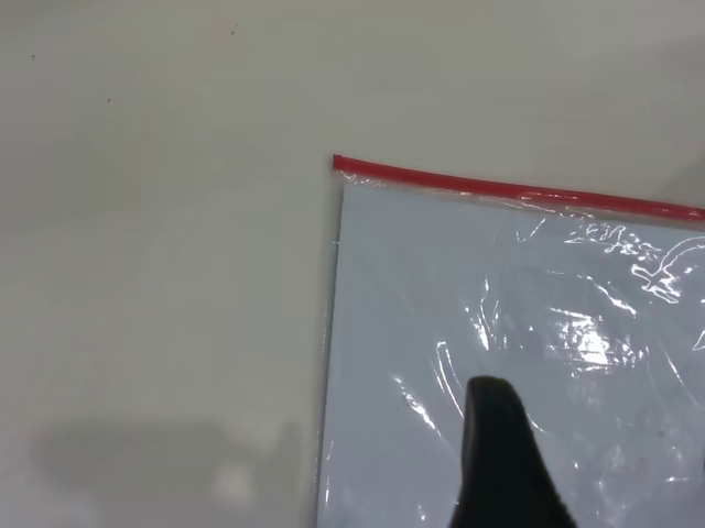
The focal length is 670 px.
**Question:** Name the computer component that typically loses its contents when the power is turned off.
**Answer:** RAM

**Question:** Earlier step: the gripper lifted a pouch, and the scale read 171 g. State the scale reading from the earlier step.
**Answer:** 171 g

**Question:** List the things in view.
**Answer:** A clear plastic bag with a red top strip and a pale grey sheet inside lies on a pale surface, with a dark gripper finger at the bottom.

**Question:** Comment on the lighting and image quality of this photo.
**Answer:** The image is somewhat soft, with bright glare on the shiny plastic and faint shadows on the surface.

**Question:** depth from camera for the surface at column 132, row 158
Tell me briefly.
**Answer:** 41.7 cm.

**Question:** Camera distance of the bag seen at column 495, row 286? Tell me briefly.
**Answer:** 45.3 cm from the camera.

**Question:** i need the depth for the surface at column 163, row 375
Answer in a sentence.
**Answer:** Its depth is about 38.6 cm.

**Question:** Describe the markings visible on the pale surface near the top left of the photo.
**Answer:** a few tiny dark specks

